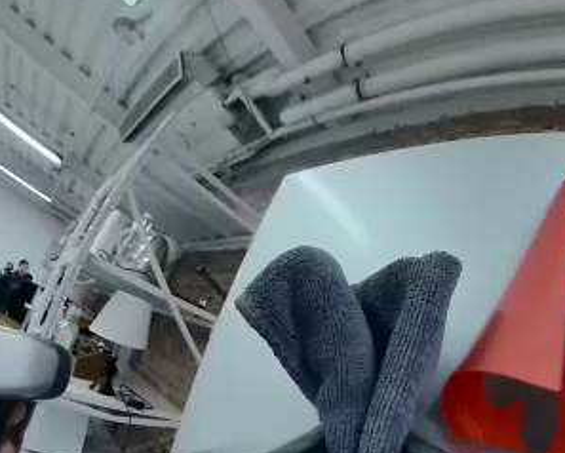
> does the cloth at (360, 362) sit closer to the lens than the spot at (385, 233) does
yes
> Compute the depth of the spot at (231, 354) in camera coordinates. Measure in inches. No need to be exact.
8 in
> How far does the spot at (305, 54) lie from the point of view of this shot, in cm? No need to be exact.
147 cm
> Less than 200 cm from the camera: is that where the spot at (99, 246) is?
yes
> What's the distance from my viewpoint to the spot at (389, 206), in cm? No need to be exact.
19 cm
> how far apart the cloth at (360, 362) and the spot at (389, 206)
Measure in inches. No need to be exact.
5 in
